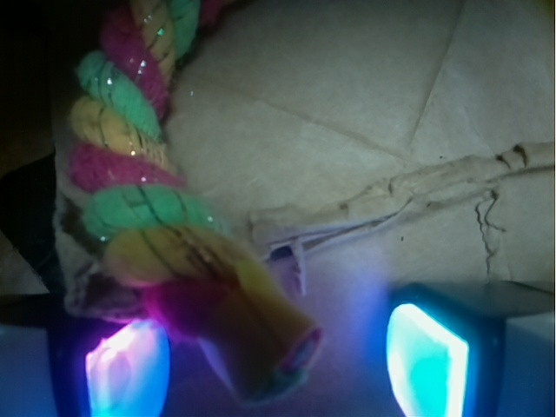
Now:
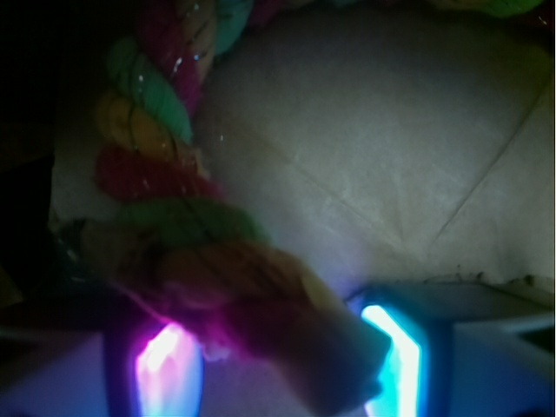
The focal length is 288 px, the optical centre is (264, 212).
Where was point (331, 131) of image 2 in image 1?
[296, 66]
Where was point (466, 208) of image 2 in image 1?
[430, 98]
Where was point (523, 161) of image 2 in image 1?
[469, 48]
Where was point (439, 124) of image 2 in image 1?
[386, 37]
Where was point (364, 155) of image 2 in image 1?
[329, 78]
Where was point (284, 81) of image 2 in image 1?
[247, 37]
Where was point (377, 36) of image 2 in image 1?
out of view
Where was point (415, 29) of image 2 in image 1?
out of view
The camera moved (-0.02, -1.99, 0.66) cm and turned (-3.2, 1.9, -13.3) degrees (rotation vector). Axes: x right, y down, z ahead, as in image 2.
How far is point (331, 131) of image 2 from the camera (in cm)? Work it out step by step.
Match in image 1: (296, 66)
Lens distortion: small
Corrected for the turn = (296, 66) rotated by (3.2, -1.9, 13.3) degrees = (323, 57)
Disparity in y = 57 - 131 = -74 px
Pixels from centre = 57 - 212 = -155 px
Depth = (focal length · move down - pixels from centre · move ahead) / disparity = (288 · (-1.99) - (-155) · 0.66) / (-74) = (-573.12 - (-102.3)) / (-74) = -470.82 / (-74) = 6.4 cm
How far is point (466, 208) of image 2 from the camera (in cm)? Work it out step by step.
Match in image 1: (430, 98)
Lens distortion: too large to triangulate
Depth by eye ≈ 5.8 cm
